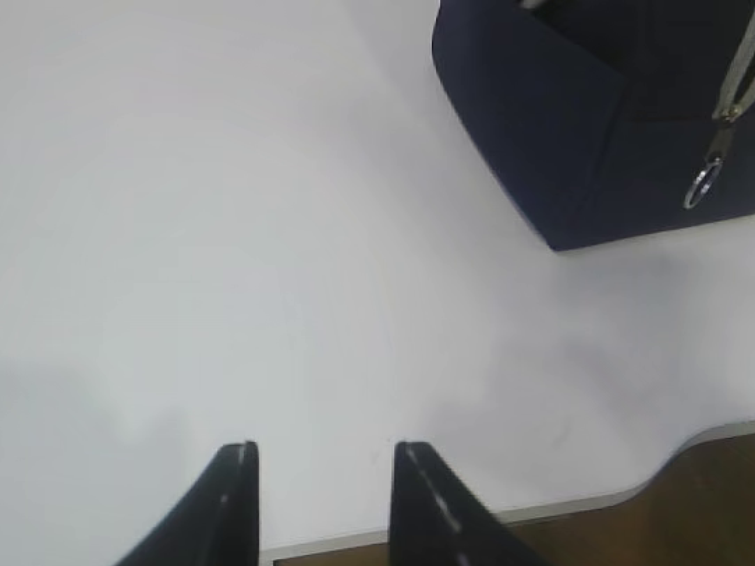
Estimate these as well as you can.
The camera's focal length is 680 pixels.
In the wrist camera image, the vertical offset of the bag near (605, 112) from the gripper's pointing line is 42 mm up.
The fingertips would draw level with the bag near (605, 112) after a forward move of 257 mm.
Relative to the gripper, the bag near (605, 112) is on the right.
